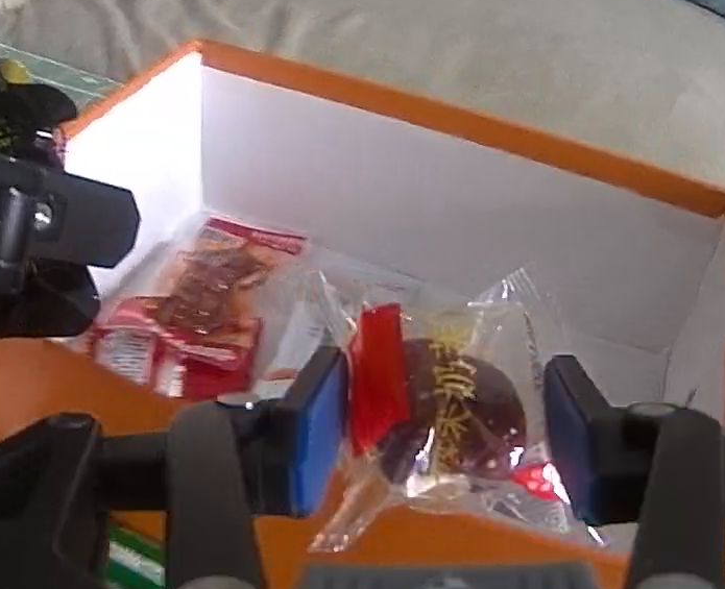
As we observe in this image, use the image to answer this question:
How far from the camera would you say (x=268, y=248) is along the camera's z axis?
17.41 inches

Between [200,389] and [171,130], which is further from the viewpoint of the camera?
[171,130]

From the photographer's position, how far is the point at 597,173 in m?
0.352

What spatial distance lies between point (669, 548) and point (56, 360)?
0.684 ft

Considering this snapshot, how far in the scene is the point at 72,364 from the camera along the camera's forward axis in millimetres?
230

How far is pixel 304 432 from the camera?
10.5 centimetres

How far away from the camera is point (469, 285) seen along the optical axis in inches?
16.66

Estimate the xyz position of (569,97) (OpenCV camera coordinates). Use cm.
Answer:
(16.8, -15.9, 60.6)

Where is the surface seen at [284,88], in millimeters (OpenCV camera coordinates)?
(-41, -105, 392)

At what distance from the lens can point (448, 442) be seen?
127 mm

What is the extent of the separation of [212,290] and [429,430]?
0.280 metres

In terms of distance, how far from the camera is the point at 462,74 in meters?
0.619

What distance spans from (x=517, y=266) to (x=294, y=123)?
0.139 metres

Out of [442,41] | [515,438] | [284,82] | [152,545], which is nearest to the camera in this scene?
[515,438]

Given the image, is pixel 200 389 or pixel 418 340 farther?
pixel 200 389

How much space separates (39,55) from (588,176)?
50.9cm

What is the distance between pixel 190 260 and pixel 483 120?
0.566ft

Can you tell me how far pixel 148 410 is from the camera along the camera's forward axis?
225 millimetres

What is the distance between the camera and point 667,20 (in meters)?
0.744

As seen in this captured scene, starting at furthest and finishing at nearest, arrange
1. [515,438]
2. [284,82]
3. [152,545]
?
[284,82] > [152,545] > [515,438]

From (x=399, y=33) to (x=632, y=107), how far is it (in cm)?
21.3

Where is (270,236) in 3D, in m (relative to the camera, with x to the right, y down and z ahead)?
(-0.053, -0.033, 0.450)
